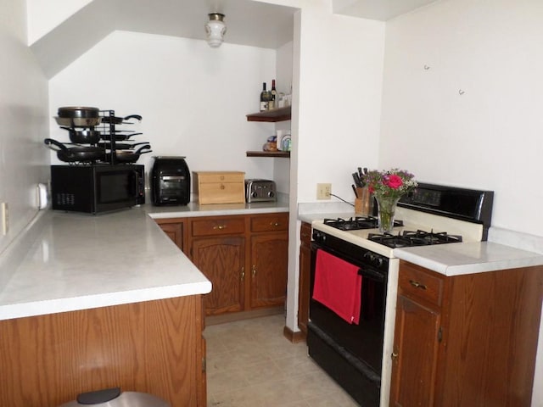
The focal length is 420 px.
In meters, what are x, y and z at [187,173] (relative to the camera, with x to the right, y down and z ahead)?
(-0.62, -0.22, 3.12)

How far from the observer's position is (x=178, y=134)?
11.2 feet

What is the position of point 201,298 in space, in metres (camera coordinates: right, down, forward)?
(-0.23, 0.31, 1.38)

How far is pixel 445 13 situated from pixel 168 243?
1.92m

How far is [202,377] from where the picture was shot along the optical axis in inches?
55.7

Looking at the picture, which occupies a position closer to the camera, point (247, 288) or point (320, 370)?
point (320, 370)

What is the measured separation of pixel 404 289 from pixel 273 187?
69.6 inches

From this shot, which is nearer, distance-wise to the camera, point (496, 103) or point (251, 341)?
point (496, 103)

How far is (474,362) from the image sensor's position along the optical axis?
68.1 inches

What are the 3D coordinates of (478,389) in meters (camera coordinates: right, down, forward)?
(0.86, 0.78, 1.77)

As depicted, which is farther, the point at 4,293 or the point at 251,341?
the point at 251,341

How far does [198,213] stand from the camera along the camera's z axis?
2.89 m

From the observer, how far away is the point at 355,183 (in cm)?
285

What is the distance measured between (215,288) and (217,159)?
1.12 meters

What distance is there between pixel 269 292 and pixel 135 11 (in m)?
2.13

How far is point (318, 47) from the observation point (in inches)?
104

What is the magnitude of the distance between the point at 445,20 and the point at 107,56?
7.64 ft

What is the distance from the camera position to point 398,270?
1.88m

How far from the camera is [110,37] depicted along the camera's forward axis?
10.3 ft

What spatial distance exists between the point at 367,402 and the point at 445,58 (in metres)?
1.85

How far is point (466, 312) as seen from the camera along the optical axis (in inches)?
65.7

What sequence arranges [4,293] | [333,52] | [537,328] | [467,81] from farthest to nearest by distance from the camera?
1. [333,52]
2. [467,81]
3. [537,328]
4. [4,293]

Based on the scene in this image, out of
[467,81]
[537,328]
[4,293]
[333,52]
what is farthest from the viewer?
[333,52]
